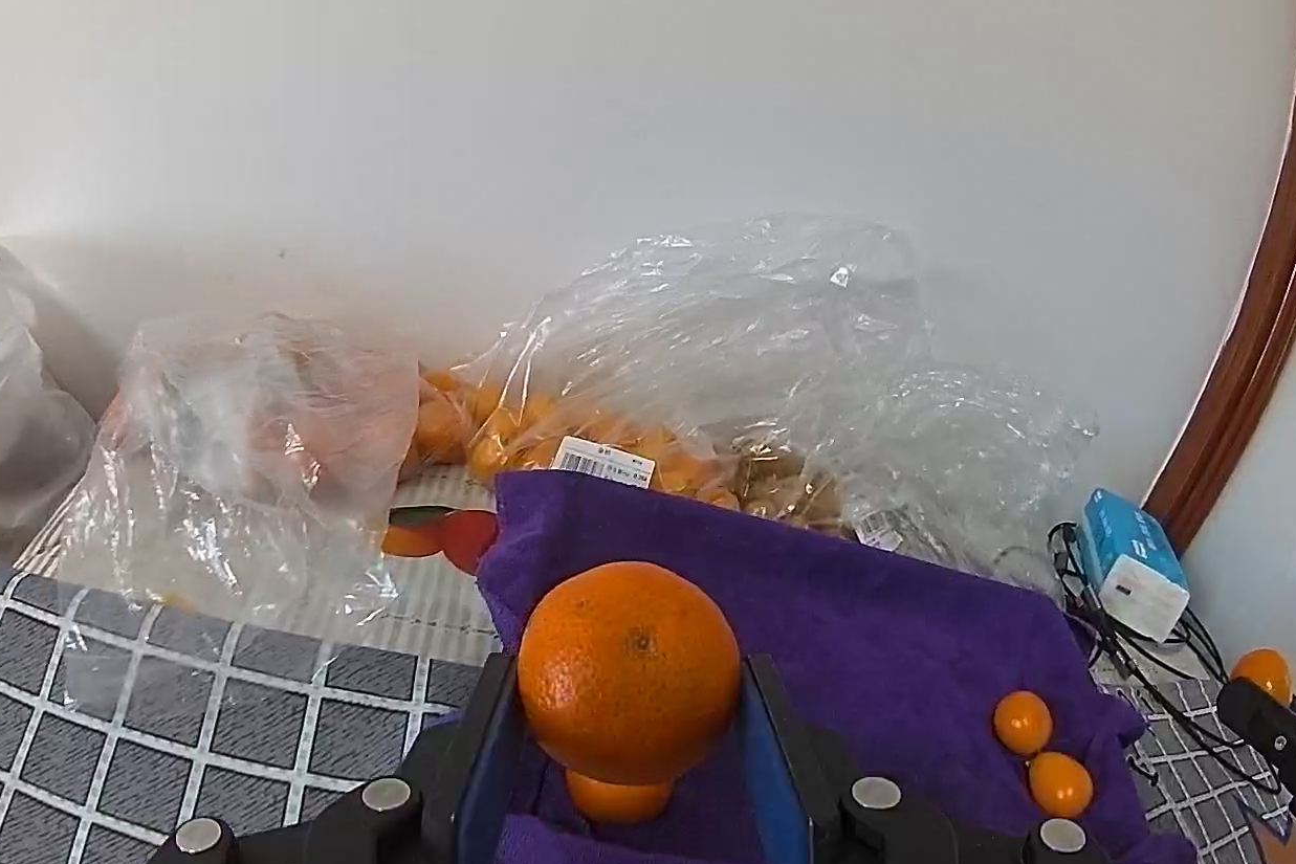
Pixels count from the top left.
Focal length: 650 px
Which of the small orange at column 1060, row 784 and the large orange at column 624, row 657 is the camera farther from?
The small orange.
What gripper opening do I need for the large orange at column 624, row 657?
3.8 centimetres.
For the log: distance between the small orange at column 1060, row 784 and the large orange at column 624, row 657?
28.3 centimetres.
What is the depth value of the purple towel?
33.2 centimetres.
